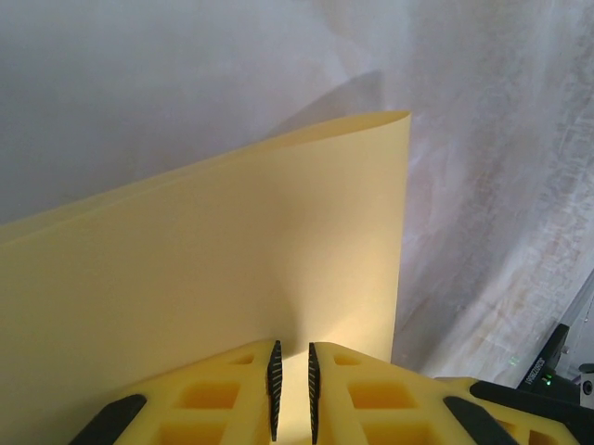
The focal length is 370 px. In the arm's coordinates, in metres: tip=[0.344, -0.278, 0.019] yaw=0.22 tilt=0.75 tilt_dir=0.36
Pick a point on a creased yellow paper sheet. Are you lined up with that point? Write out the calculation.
Creased yellow paper sheet: pixel (269, 240)
Where the gripper would land if lowered vertically: (288, 354)
Error right in the picture ~ -0.006 m
Error up in the picture ~ 0.035 m
Picture right, in the arm's axes = (cos(yaw), sin(yaw)) = (cos(0.22), sin(0.22)) = (0.976, 0.218)
Picture up, in the arm's axes = (-sin(yaw), cos(yaw)) = (-0.218, 0.976)
Move = error right * picture right + error up * picture up = -0.006 * (0.976, 0.218) + 0.035 * (-0.218, 0.976) = (-0.013, 0.033) m
Target = tip + move = (0.344, -0.278) + (-0.013, 0.033) = (0.331, -0.245) m
Length of the move = sqrt((-0.013)**2 + 0.033**2) = 0.035 m
Lined up (within 0.02 m)? 0.035 >= 0.02, so no
